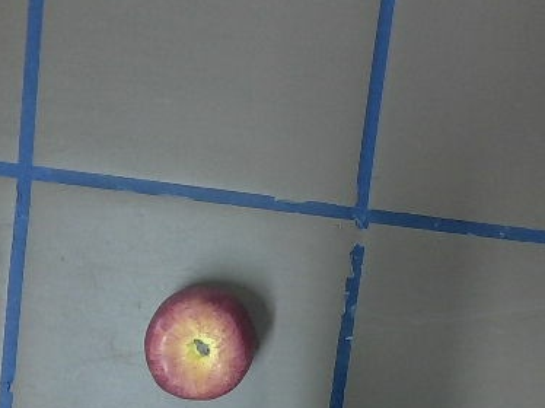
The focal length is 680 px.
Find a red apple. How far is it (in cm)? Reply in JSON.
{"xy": [201, 340], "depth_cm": 43.0}
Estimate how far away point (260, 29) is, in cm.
46.7
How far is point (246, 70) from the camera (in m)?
0.470
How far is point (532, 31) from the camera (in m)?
0.474
